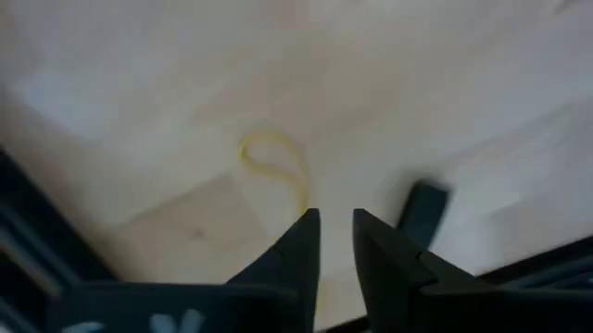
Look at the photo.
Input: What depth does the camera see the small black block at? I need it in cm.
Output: 17.4 cm
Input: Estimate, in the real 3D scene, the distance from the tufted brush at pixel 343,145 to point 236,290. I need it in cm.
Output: not in the image
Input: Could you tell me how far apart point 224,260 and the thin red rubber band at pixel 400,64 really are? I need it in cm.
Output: not found
